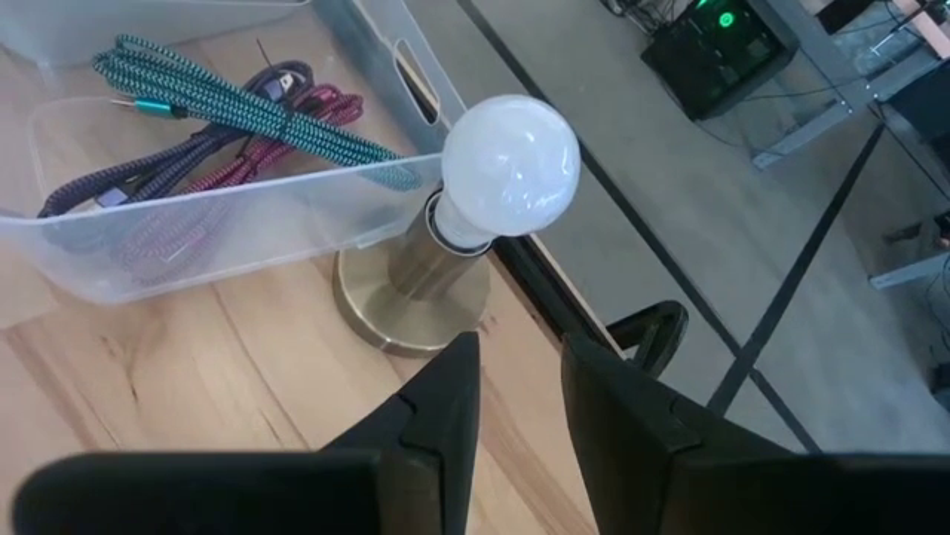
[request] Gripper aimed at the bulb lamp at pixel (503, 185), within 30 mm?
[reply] Yes.
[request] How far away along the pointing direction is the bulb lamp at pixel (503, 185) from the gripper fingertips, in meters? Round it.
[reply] 0.09 m in the pointing direction.
